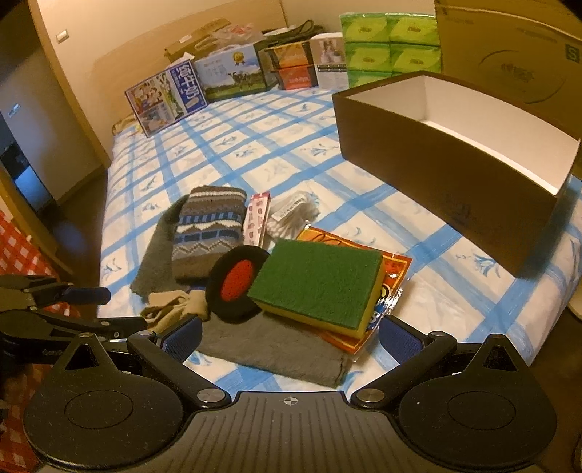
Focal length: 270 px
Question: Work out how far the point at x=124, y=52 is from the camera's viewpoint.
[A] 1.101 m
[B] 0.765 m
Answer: [A] 1.101 m

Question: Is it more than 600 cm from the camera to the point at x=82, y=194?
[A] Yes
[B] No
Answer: [B] No

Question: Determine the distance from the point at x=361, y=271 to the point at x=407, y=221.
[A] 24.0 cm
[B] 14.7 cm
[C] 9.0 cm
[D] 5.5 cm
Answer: [B] 14.7 cm

